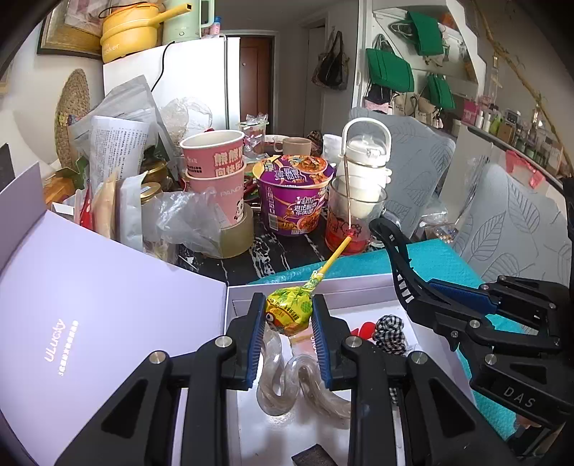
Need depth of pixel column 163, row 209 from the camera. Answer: 17.3 centimeters
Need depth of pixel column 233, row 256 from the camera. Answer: 32.2 centimeters
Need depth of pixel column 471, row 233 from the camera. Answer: 34.9 centimeters
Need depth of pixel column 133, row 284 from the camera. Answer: 14.1 centimeters
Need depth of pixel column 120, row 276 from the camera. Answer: 13.7 centimeters
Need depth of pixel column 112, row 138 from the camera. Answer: 21.9 centimeters
